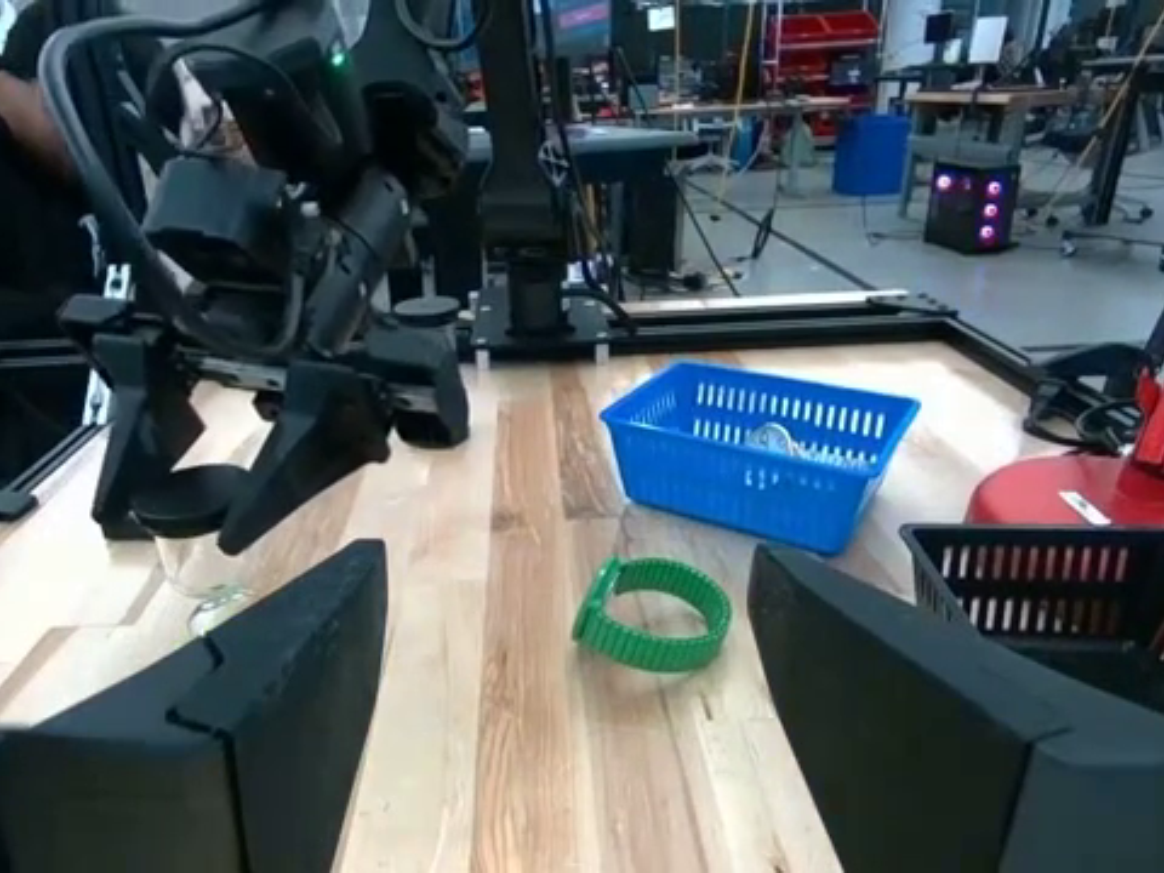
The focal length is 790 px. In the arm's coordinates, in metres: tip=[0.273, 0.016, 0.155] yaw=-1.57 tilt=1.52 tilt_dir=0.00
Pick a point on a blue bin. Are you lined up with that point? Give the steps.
Blue bin: pixel (789, 498)
Spot straight below the gripper: below the picture
Error right in the picture ≈ 0.138 m
Error up in the picture ≈ 0.277 m
Picture right, in the arm's axes = (cos(yaw), sin(yaw)) = (cos(-1.57), sin(-1.57)) = (0.001, -1.000)
Picture up, in the arm's axes = (-sin(yaw), cos(yaw)) = (1.000, 0.001)
Move = error right * picture right + error up * picture up = 0.138 * (0.001, -1.000) + 0.277 * (1.000, 0.001) = (0.277, -0.138) m
Goal = tip + move = (0.273, 0.016) + (0.277, -0.138) = (0.550, -0.122) m
Length of the move = sqrt(0.277^2 + (-0.138)^2) = 0.309 m
Lined up (within 0.02 m)? 0.309 >= 0.02, so no
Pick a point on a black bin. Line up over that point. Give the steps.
Black bin: pixel (1111, 602)
Spot straight below the gripper: below the picture
Error right in the picture ≈ 0.246 m
Error up in the picture ≈ 0.187 m
Picture right, in the arm's axes = (cos(yaw), sin(yaw)) = (cos(-1.57), sin(-1.57)) = (0.001, -1.000)
Picture up, in the arm's axes = (-sin(yaw), cos(yaw)) = (1.000, 0.001)
Move = error right * picture right + error up * picture up = 0.246 * (0.001, -1.000) + 0.187 * (1.000, 0.001) = (0.187, -0.246) m
Goal = tip + move = (0.273, 0.016) + (0.187, -0.246) = (0.460, -0.230) m
Length of the move = sqrt(0.187^2 + (-0.246)^2) = 0.309 m
Lined up before moving (within 0.02 m)? 0.309 >= 0.02, so no
